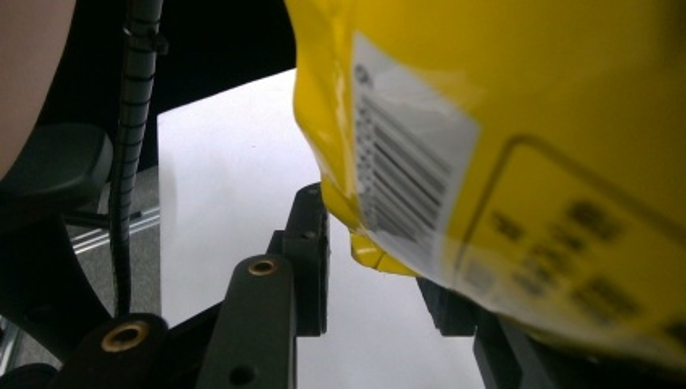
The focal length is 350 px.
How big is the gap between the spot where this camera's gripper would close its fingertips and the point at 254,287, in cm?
5.2

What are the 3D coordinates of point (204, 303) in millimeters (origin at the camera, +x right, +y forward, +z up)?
(-85, 218, -68)

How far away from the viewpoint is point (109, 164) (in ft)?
0.848

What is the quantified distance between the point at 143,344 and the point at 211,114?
0.331 meters

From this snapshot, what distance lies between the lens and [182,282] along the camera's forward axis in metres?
0.231

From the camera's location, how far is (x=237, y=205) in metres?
0.269

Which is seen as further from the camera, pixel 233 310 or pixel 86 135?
pixel 86 135

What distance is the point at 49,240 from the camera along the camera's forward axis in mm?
272

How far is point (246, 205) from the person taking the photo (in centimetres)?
26.8

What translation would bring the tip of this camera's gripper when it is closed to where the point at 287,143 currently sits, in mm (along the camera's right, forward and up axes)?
(-57, 195, 51)

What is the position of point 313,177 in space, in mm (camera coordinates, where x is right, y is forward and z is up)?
(-23, 276, 13)

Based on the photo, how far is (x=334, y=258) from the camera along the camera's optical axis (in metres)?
0.225

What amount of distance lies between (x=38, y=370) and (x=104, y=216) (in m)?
1.081

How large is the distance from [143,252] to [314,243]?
1.198 meters

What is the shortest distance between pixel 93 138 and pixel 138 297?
2.933 ft

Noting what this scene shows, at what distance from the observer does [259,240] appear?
24.4 cm

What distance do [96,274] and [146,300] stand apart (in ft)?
0.705

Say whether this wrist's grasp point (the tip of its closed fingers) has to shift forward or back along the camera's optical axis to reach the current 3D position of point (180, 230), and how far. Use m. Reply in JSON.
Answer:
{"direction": "forward", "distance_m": 0.149}

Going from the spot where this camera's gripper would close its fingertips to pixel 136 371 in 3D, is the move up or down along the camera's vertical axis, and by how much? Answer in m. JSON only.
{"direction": "down", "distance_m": 0.020}

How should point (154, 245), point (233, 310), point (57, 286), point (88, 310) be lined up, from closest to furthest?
point (233, 310)
point (57, 286)
point (88, 310)
point (154, 245)

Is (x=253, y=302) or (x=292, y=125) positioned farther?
(x=292, y=125)

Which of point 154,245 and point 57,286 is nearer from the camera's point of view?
point 57,286

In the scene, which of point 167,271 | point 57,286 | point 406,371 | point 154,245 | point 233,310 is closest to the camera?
point 233,310

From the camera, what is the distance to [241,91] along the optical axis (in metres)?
0.375

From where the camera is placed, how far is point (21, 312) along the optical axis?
0.962 ft

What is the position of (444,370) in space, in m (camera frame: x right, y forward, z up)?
(0.050, 0.172, -0.087)

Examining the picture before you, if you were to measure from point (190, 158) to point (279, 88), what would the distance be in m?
0.118
